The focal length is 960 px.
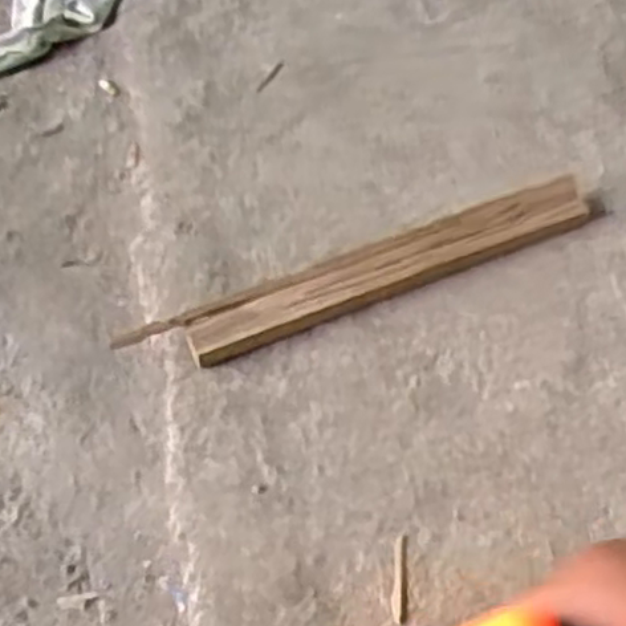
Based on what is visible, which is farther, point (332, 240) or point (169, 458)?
point (332, 240)

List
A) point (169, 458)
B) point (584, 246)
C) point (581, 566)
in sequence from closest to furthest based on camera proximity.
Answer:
point (581, 566) → point (169, 458) → point (584, 246)

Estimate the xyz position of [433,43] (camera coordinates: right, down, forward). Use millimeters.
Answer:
(147, -330, 1151)

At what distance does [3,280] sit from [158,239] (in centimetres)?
15.6

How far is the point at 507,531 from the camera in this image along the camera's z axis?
2.625 ft

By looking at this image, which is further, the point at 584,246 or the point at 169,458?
the point at 584,246

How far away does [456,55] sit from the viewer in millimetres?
1130

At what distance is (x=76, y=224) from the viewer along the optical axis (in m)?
1.033

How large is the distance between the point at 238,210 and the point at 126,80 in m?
0.256

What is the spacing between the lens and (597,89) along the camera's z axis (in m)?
1.083

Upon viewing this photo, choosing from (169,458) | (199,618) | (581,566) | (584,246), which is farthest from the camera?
(584,246)

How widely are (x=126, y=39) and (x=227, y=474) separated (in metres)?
0.614

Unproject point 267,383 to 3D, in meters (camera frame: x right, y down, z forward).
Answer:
(-0.041, 0.065, 0.896)

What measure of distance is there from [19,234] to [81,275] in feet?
0.287

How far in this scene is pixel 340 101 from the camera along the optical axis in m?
1.091

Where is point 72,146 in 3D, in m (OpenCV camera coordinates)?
(-0.265, -0.186, 1.092)

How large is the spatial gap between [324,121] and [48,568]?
54.8 cm

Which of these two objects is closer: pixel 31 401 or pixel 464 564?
pixel 464 564

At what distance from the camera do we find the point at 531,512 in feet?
2.649

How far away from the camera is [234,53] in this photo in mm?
1147

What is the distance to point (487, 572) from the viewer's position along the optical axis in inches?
30.76

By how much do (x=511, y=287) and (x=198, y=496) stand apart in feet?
1.163

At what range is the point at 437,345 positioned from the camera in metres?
0.904
